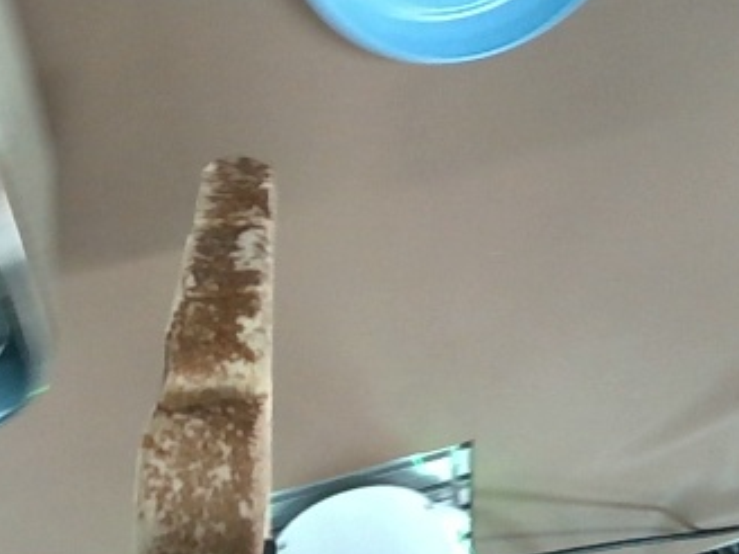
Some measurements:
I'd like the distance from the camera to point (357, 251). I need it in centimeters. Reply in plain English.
Relative to the camera, point (357, 251) sits at a depth of 57.2cm.
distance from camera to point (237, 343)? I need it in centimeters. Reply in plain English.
Along the camera's viewing axis, point (237, 343) is 15.1cm out.
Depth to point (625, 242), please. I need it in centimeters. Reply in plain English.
The depth of point (625, 242) is 64.0cm.
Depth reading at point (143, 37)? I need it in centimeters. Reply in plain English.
From the lens, point (143, 37) is about 44.8cm away.
